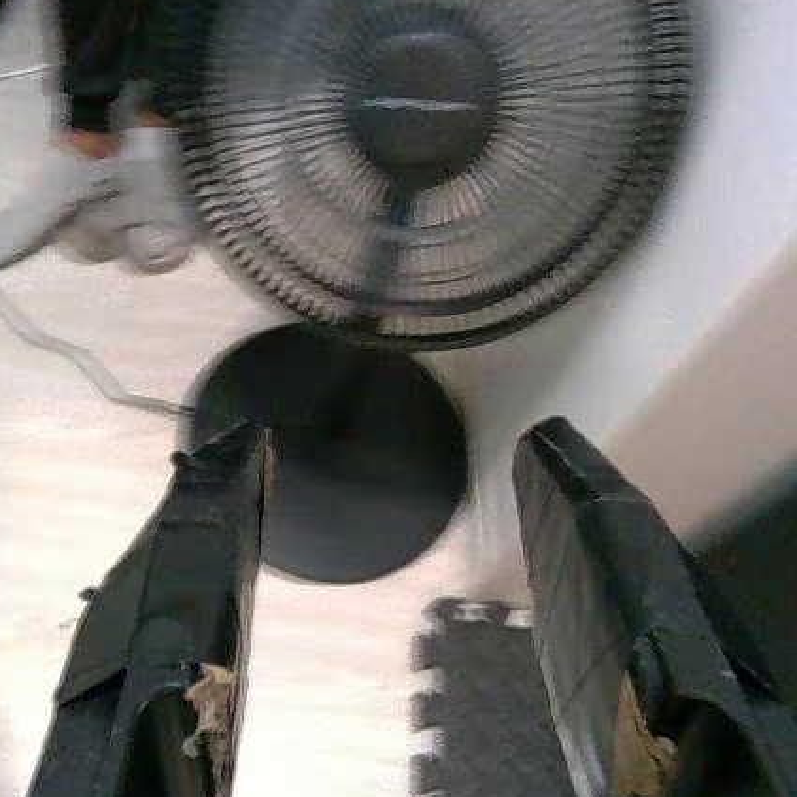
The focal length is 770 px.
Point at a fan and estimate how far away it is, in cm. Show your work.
Pixel: (425, 108)
Edge pixels: (182, 132), (678, 132)
Size in the image = 678 - 182 = 496 px
Actual size: about 31.2 cm
Depth = focal length * actual size / size in the image = 770 * 31.2 / 496 = 48.4 cm
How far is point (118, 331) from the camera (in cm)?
94.6
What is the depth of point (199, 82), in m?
0.49
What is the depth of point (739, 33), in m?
0.45
